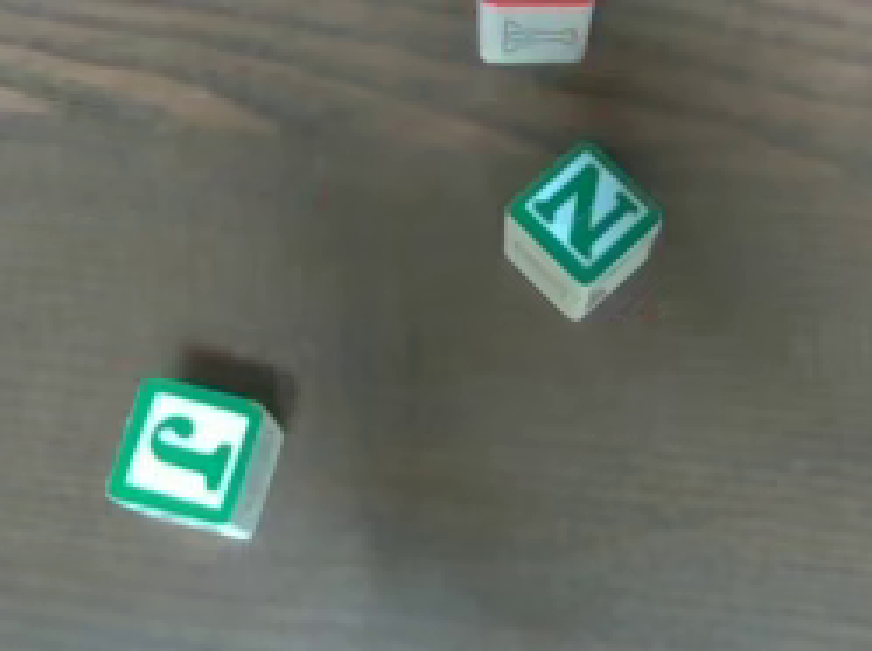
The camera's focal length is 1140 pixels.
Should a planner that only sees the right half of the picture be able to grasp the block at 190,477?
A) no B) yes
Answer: A
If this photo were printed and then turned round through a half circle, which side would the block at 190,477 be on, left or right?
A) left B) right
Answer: B
